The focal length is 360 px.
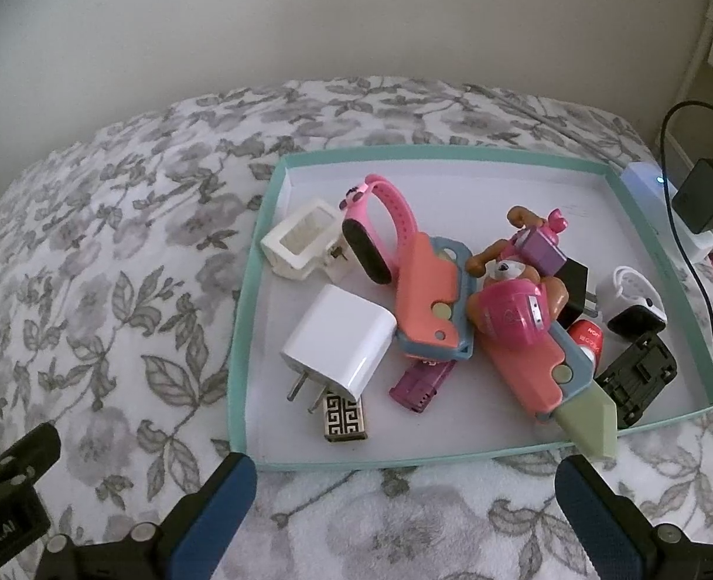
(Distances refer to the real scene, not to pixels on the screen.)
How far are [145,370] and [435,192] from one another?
25.6 cm

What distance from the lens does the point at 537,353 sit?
16.0cm

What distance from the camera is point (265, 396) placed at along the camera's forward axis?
197 mm

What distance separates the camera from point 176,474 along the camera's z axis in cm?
17.6

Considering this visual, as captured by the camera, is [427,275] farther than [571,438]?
Yes

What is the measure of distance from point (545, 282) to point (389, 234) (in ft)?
0.417

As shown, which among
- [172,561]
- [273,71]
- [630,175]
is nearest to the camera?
[172,561]

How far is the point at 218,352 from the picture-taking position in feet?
0.723

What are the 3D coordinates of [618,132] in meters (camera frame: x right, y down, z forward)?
(0.343, -0.237, 0.366)

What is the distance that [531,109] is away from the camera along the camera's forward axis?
384 millimetres

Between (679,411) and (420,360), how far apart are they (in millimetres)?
187

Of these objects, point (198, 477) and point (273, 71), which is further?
point (273, 71)

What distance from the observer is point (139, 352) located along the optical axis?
0.228 meters

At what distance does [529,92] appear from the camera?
0.448 m

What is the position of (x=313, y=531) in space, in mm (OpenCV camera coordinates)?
(-26, 121, 153)

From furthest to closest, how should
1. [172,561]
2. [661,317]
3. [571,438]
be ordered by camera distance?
[661,317]
[571,438]
[172,561]

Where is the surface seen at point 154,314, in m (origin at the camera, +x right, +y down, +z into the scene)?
(-0.155, 0.013, 0.245)

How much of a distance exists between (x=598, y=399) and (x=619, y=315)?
7.4 centimetres

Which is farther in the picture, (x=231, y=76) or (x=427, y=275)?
(x=231, y=76)

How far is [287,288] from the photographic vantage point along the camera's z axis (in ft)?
0.781

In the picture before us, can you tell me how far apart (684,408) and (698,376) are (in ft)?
0.083

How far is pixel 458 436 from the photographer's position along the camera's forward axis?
0.173 meters

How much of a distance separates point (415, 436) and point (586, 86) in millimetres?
563
